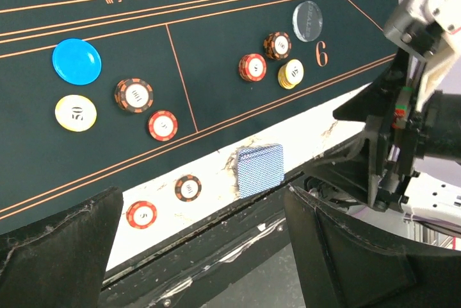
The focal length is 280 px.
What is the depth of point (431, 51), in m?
0.190
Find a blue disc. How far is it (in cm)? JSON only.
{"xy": [77, 61], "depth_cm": 31.1}
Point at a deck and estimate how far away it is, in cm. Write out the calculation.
Position in the image: (259, 170)
Edge pixels: (257, 146), (262, 191)
Size in pixels = sqrt((262 - 257)^2 + (191 - 146)^2) = 45 px
True size: about 7.6 cm
Depth = focal length * true size / size in pixels = 280 * 7.6 / 45 = 47.3 cm
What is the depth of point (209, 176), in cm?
43.5
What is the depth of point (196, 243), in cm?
44.8
